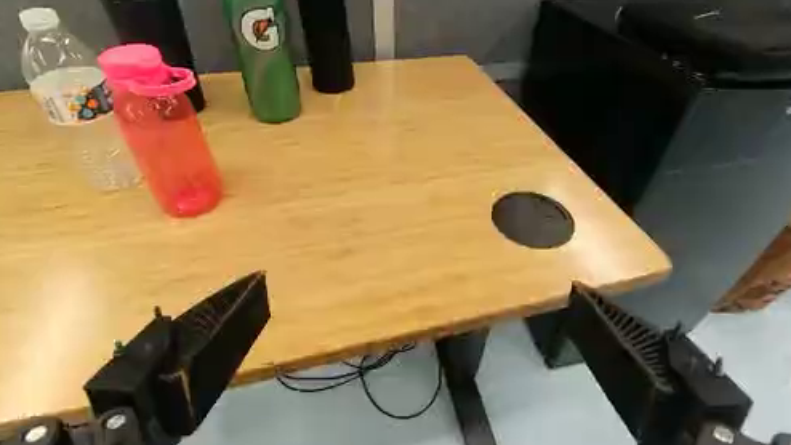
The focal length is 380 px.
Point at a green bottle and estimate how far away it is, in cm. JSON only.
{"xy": [266, 52], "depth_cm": 51.5}
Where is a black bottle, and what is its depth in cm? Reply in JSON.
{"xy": [322, 2], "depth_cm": 57.1}
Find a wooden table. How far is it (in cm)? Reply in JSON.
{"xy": [372, 160], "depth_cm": 51.9}
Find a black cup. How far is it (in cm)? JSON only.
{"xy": [152, 31], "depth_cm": 50.4}
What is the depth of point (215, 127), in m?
0.570
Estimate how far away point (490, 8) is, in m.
0.814
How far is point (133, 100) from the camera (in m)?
0.328
